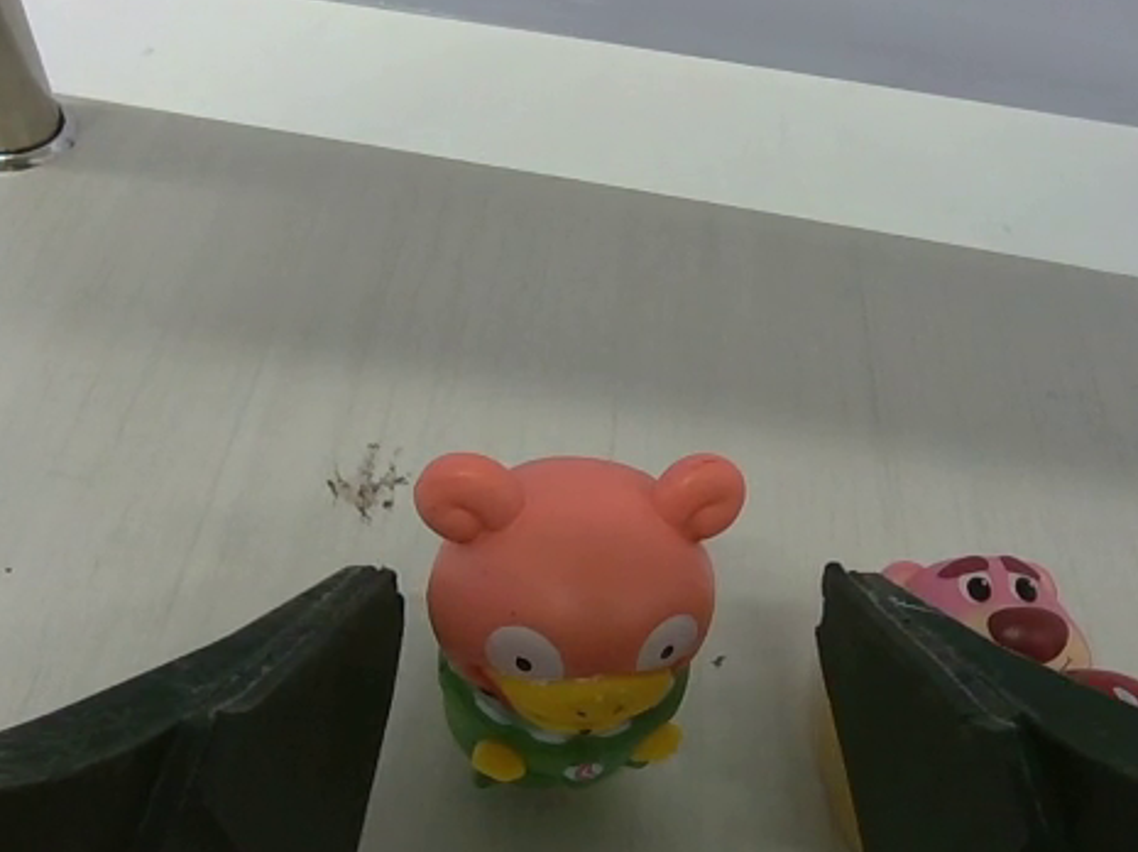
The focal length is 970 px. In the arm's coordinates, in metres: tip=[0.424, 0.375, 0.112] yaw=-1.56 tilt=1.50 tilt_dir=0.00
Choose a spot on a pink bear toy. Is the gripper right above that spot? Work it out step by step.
Pink bear toy: pixel (1011, 608)
Spot straight below the gripper: (595, 549)
Gap right in the picture ≈ 0.070 m
Gap up in the picture ≈ -0.004 m
Picture right, in the arm's axes = (cos(yaw), sin(yaw)) = (cos(-1.56), sin(-1.56)) = (0.011, -1.000)
Picture up, in the arm's axes = (-sin(yaw), cos(yaw)) = (1.000, 0.011)
Move = gap right × picture right + gap up × picture up = 0.070 × (0.011, -1.000) + (-0.004) × (1.000, 0.011) = (-0.003, -0.070) m
Target = tip + move = (0.424, 0.375) + (-0.003, -0.070) = (0.421, 0.305) m
Distance to move = √((-0.003)² + (-0.070)²) = 0.070 m
Lined up (within 0.02 m)? 0.070 ≥ 0.02, so no
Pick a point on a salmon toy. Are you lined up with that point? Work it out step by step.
Salmon toy: pixel (571, 615)
Spot straight below the gripper: (595, 549)
Gap right in the picture ≈ -0.005 m
Gap up in the picture ≈ -0.020 m
Picture right, in the arm's axes = (cos(yaw), sin(yaw)) = (cos(-1.56), sin(-1.56)) = (0.011, -1.000)
Picture up, in the arm's axes = (-sin(yaw), cos(yaw)) = (1.000, 0.011)
Move = gap right × picture right + gap up × picture up = -0.005 × (0.011, -1.000) + (-0.020) × (1.000, 0.011) = (-0.020, 0.005) m
Target = tip + move = (0.424, 0.375) + (-0.020, 0.005) = (0.404, 0.380) m
Distance to move = √((-0.020)² + 0.005²) = 0.021 m
Lined up (within 0.02 m)? 0.021 ≥ 0.02, so no
